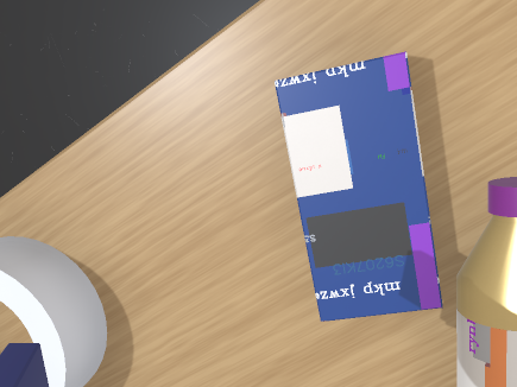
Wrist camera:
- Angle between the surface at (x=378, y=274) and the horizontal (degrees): 0°
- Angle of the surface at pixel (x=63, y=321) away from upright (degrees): 0°
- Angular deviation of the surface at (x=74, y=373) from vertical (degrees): 0°
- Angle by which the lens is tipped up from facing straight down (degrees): 16°
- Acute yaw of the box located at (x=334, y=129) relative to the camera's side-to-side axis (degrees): 78°
